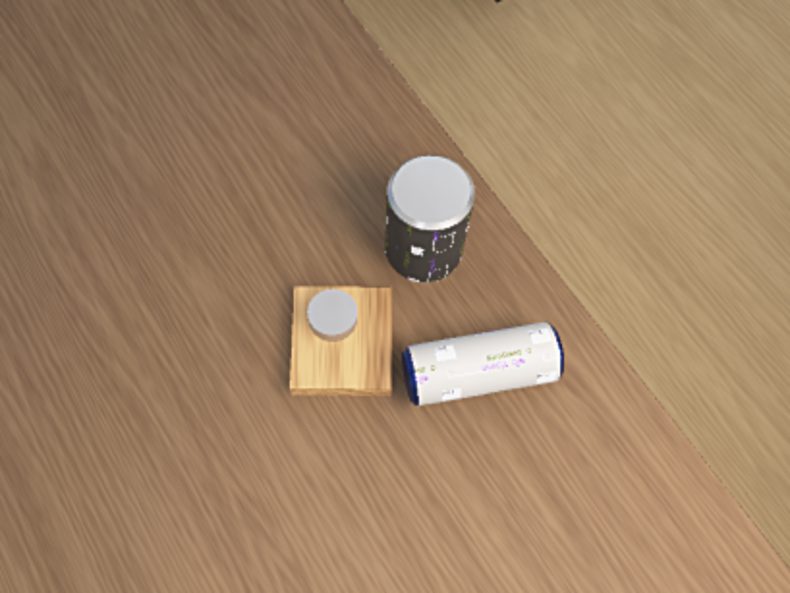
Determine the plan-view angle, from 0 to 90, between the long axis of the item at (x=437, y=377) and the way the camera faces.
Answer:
roughly 75°
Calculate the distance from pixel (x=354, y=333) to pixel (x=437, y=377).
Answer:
roughly 94 millimeters
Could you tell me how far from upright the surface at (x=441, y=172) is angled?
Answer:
roughly 90°
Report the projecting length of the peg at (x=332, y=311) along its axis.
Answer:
roughly 17 millimeters
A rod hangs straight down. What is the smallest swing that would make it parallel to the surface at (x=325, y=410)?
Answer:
roughly 90°
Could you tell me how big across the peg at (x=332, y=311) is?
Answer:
roughly 44 millimeters
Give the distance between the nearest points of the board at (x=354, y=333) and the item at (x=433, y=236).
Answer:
roughly 21 millimeters
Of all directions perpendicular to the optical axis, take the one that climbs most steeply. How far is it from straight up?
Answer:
roughly 65°
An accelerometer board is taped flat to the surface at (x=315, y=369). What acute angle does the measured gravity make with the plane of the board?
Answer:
roughly 90°
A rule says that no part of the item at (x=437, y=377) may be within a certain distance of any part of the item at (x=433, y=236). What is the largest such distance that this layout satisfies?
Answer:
roughly 69 millimeters
